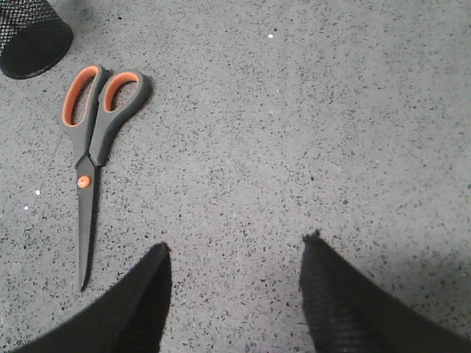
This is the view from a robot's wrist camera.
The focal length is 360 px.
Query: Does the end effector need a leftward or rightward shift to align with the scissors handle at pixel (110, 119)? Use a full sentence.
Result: From the hand's current position, the scissors handle at pixel (110, 119) is to the left.
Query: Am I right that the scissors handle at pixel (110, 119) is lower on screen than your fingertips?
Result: No.
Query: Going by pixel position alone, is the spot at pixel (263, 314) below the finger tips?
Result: Yes.
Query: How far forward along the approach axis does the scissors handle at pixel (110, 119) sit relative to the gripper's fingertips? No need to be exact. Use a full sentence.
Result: The forward offset of the scissors handle at pixel (110, 119) from the gripper's fingertips along the gripper's axis is 20 cm.
